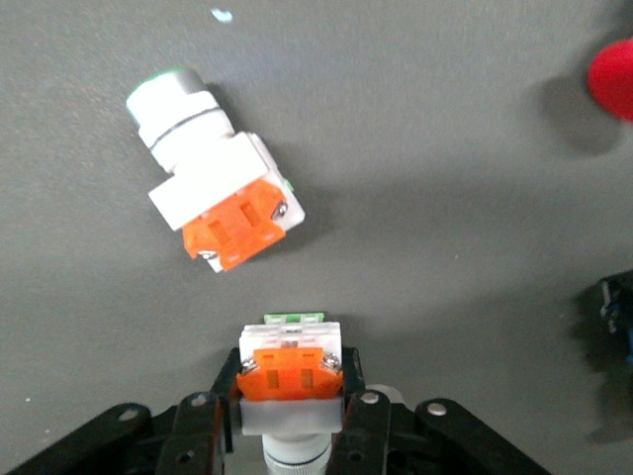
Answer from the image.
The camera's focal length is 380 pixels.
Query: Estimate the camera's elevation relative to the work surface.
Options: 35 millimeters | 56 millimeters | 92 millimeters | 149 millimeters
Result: 149 millimeters
